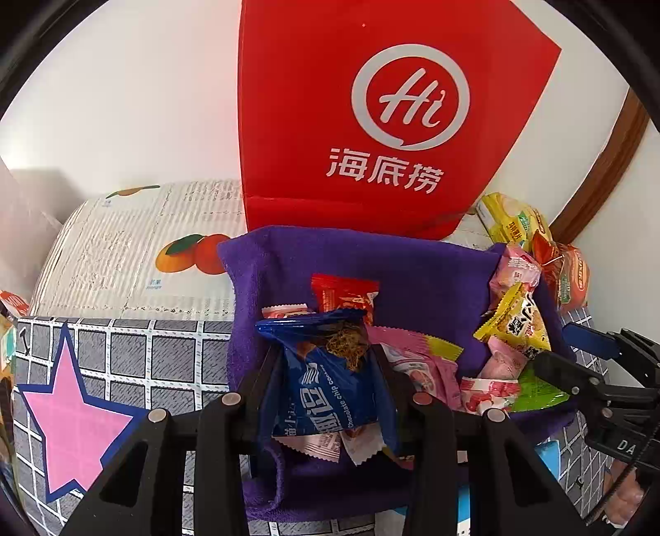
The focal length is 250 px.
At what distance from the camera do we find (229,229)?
240 mm

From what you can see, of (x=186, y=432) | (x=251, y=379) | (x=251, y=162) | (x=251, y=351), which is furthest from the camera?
(x=251, y=162)

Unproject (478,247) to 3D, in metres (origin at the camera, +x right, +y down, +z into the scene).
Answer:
(0.211, -0.053, 0.301)

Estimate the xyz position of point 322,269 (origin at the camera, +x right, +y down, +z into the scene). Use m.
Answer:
(-0.003, -0.014, 0.207)

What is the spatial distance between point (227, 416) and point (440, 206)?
235 millimetres

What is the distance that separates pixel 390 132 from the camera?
0.150 m

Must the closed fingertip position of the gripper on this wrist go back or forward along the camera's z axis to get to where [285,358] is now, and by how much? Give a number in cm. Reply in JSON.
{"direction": "back", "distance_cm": 2.6}

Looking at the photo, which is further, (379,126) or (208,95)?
(208,95)

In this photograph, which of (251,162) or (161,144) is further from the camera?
(161,144)

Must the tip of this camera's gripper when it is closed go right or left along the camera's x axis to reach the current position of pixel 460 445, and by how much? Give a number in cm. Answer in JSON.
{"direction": "right", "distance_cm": 4.5}

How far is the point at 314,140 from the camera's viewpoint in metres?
0.156

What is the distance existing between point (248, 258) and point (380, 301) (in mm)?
114

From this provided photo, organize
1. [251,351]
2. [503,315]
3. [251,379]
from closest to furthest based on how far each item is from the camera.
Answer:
[251,379], [251,351], [503,315]

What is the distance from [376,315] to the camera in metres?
0.206

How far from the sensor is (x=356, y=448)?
0.109m

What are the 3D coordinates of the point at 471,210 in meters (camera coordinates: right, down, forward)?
(0.233, -0.121, 0.344)

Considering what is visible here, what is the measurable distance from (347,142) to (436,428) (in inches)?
6.88

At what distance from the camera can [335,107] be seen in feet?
0.438

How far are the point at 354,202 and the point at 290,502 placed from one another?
0.738ft

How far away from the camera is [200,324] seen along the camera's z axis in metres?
0.179

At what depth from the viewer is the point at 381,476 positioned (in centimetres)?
13.2

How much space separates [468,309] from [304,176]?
199 millimetres

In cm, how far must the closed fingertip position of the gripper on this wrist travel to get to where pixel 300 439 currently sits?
6.1

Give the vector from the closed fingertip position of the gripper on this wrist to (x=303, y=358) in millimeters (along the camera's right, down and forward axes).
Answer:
(-9, -4, -26)

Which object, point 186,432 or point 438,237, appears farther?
point 438,237

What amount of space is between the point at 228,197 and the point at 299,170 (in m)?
0.127

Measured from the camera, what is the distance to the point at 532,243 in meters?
0.268
